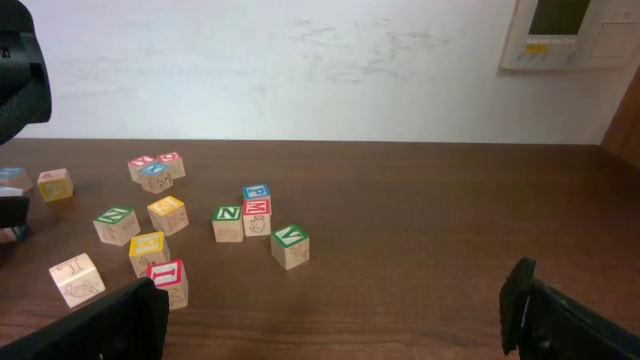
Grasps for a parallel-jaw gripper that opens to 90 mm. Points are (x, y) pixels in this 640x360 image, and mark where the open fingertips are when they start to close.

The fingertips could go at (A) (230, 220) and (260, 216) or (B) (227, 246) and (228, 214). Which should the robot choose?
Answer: B

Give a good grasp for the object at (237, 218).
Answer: [[209, 222], [279, 213]]

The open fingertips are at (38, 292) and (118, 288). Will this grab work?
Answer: Yes

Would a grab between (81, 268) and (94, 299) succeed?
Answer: Yes

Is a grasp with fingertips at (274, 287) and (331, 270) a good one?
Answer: No

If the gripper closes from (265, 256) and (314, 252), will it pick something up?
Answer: Yes

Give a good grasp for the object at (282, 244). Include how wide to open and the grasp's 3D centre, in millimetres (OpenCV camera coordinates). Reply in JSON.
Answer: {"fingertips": [[268, 262], [311, 243]], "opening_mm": 52, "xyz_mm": [-28, 78, 344]}

